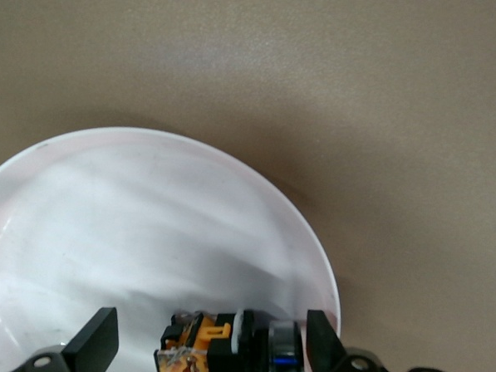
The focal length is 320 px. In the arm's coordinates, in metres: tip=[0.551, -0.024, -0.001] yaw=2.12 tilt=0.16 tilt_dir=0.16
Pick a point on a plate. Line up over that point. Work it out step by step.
Plate: pixel (144, 222)
Going straight down, the gripper lands at: (215, 317)
Error right in the picture ≈ -0.031 m
Error up in the picture ≈ 0.052 m
Picture right, in the arm's axes = (cos(yaw), sin(yaw)) = (cos(2.12), sin(2.12)) = (-0.522, 0.853)
Picture up, in the arm's axes = (-sin(yaw), cos(yaw)) = (-0.853, -0.522)
Move = error right · picture right + error up · picture up = -0.031 · (-0.522, 0.853) + 0.052 · (-0.853, -0.522) = (-0.028, -0.054) m
Target = tip + move = (0.551, -0.024) + (-0.028, -0.054) = (0.523, -0.078) m
Length of the move = √((-0.028)² + (-0.054)²) = 0.061 m
Lined up before the move (within 0.02 m)? 0.061 ≥ 0.02, so no
